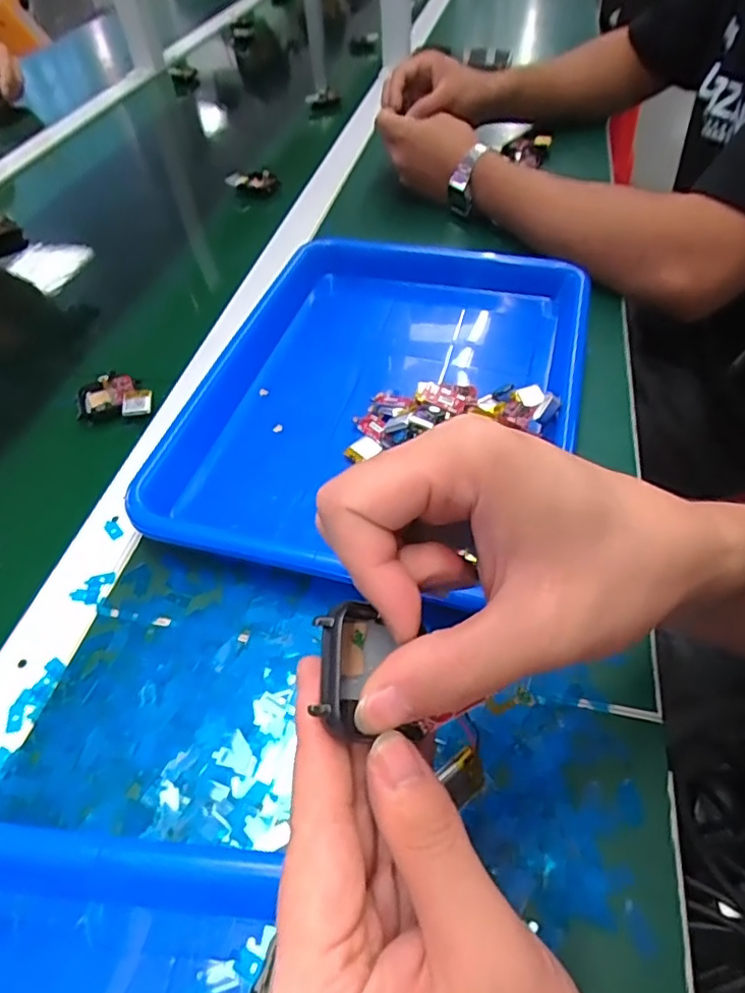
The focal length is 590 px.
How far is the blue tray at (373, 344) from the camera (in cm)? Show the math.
Edges: (157, 445), (575, 445)
True size ≈ 30.1 cm
Size in the image = 575 − 157 = 418 px
Distance from the camera = focal length × true size ÷ size in the image = 590 × 30.1 ÷ 418 = 42.5 cm
